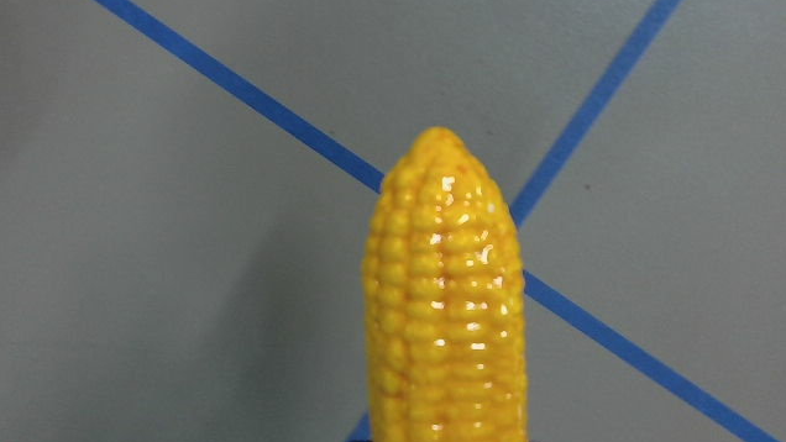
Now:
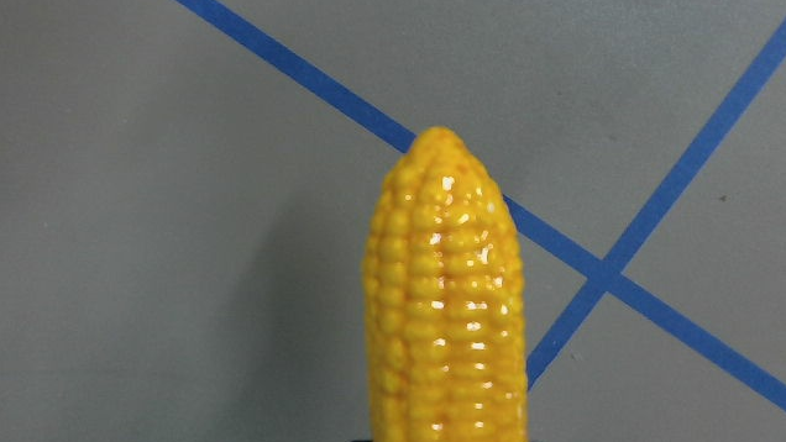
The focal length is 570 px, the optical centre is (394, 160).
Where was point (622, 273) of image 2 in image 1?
hidden
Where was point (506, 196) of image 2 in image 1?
hidden
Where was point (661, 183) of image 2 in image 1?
[533, 173]
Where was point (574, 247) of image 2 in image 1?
hidden
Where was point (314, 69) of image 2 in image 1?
[229, 73]
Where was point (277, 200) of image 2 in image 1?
[197, 189]
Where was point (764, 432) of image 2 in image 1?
[632, 399]
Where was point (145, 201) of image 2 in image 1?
[80, 191]
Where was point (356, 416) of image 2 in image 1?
[268, 385]
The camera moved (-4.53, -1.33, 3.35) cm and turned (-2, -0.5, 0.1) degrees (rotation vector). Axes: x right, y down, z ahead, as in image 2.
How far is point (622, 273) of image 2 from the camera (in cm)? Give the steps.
In image 1: hidden, so can't triangulate
Depth ≈ 25.3 cm
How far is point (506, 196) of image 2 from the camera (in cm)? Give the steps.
In image 1: hidden, so can't triangulate
Depth ≈ 25.3 cm
